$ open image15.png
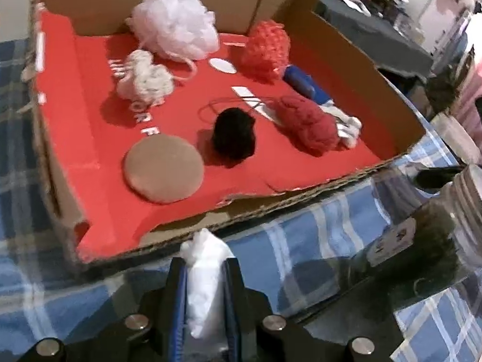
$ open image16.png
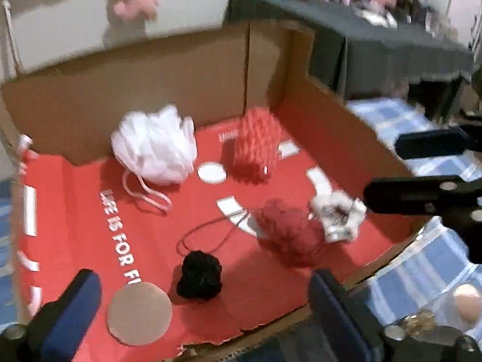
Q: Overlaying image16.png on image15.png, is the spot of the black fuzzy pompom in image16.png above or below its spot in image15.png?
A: below
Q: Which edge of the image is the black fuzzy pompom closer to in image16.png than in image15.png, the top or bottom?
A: bottom
